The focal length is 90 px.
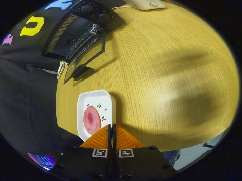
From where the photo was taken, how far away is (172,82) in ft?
0.38

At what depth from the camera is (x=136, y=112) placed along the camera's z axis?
147 millimetres

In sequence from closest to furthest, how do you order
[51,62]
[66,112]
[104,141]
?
[104,141] → [66,112] → [51,62]

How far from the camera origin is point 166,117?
113 millimetres

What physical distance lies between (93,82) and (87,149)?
0.671 ft

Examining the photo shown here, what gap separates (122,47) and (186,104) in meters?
0.19

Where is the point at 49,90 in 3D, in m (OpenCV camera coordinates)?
(-0.771, -0.002, 0.713)

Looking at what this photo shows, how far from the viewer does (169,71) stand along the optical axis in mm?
119

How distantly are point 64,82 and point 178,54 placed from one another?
1.157ft

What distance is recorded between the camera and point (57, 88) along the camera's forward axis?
580 millimetres

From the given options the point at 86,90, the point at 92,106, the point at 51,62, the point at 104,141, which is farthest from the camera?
the point at 51,62

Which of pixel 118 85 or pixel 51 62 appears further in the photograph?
pixel 51 62

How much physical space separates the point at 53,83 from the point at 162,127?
1076mm

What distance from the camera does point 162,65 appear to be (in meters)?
0.13

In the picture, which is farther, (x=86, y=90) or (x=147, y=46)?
(x=86, y=90)

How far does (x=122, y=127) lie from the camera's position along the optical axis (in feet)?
0.52

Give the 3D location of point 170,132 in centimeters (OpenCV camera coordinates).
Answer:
(8.0, 7.5, 10.4)

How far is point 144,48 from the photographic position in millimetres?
153

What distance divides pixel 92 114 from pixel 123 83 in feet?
0.36

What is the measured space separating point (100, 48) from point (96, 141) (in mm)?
202

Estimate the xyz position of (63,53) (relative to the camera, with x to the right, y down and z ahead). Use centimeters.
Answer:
(-26.0, -20.3, 29.6)

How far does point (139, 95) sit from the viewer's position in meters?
0.15
